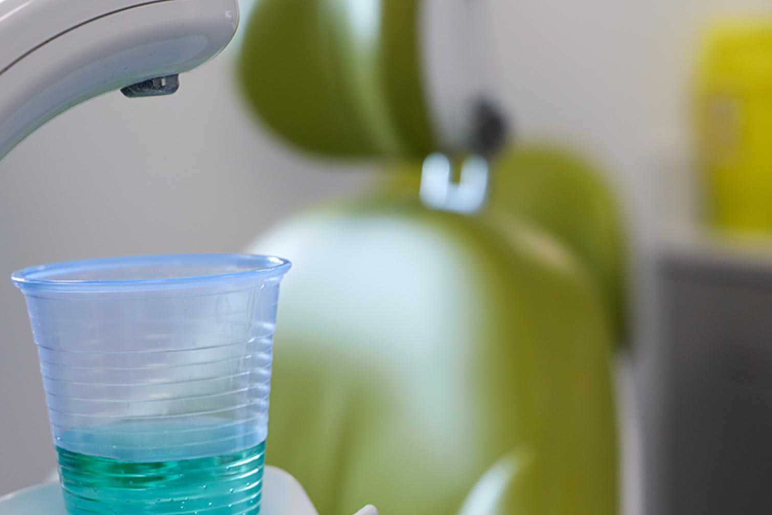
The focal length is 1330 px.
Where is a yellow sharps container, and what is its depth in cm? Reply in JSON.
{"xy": [761, 124], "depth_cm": 135.5}
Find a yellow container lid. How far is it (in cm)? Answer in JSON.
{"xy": [762, 54], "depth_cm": 135.3}
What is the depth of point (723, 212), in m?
1.42
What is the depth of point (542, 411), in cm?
68.6
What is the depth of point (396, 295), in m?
0.71
